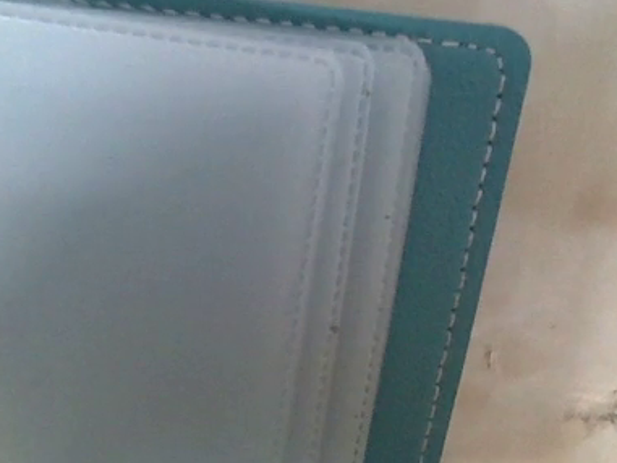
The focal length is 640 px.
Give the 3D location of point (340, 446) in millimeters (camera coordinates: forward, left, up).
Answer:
(98, -5, -34)

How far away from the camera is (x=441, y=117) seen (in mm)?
90

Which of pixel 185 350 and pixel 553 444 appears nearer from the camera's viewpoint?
pixel 185 350

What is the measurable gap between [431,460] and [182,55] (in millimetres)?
73

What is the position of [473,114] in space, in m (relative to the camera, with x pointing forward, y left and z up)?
(0.090, -0.022, 0.016)

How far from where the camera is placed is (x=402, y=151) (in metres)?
0.089

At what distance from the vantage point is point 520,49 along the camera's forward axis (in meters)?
0.090

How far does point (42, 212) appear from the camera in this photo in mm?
84

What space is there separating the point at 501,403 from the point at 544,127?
1.82 inches

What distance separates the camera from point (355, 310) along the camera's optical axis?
0.306 feet

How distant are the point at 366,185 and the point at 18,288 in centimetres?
5.0

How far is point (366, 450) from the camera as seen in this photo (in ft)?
0.326

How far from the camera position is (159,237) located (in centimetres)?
8.6

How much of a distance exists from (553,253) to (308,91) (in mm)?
49

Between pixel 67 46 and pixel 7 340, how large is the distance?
1.62 inches

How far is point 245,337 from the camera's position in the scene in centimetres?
9.1

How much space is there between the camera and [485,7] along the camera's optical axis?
0.313 ft

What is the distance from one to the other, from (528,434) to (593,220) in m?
0.039

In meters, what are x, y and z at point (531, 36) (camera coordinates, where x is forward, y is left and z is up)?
(0.097, -0.032, 0.028)

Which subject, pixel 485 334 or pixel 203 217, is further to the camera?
pixel 485 334

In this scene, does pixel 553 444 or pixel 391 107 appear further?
pixel 553 444
